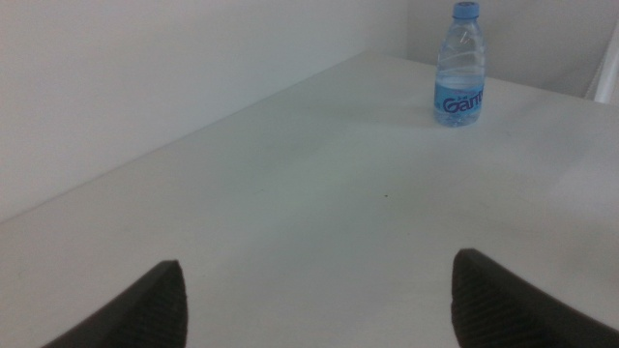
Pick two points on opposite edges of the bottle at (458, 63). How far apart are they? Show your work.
True span ≈ 5.8 cm
Edges: (438, 62), (483, 66)
Span in the image = √((483 - 438)² + (66 - 62)²) = 45 px
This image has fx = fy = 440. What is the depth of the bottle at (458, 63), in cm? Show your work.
Depth = focal length × true span / span in the image = 440 × 5.8 / 45 = 56.7 cm
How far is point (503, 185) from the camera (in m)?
0.505
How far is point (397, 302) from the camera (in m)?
0.389
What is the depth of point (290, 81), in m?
0.804
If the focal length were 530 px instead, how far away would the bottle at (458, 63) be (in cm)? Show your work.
Depth = focal length × true span / span in the image = 530 × 5.8 / 45 = 68.3 cm
